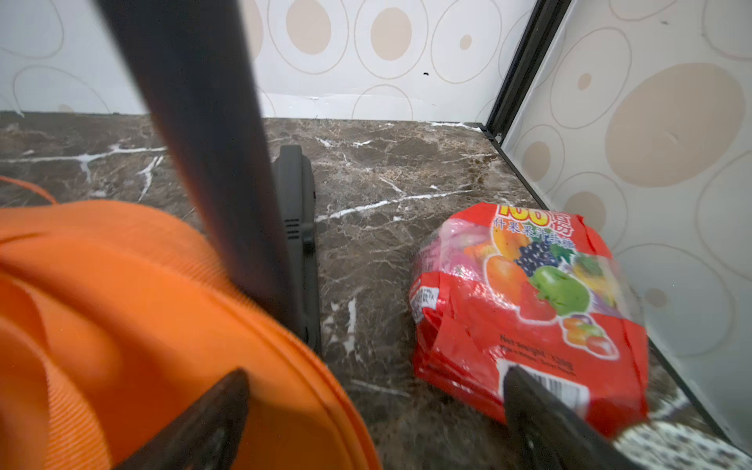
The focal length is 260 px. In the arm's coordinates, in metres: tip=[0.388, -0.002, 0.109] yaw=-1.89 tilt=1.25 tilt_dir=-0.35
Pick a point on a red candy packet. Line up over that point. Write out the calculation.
Red candy packet: at (525, 301)
Spot straight below the gripper: (362, 433)
Offset right in the picture ~ 0.102 m
Offset up in the picture ~ 0.061 m
Picture right, in the arm's axes = (cos(yaw), sin(yaw)) = (cos(-1.89), sin(-1.89)) = (-0.314, -0.949)
Picture up, in the arm's axes = (-sin(yaw), cos(yaw)) = (0.949, -0.314)
Move = offset right * picture right + offset up * picture up = 0.102 * (-0.314, -0.949) + 0.061 * (0.949, -0.314) = (0.026, -0.116) m
Target = tip + move = (0.388, -0.002) + (0.026, -0.116) = (0.414, -0.118) m
Length of the move = sqrt(0.026**2 + (-0.116)**2) = 0.119 m
Lined up already (within 0.02 m)? 0.119 >= 0.02, so no
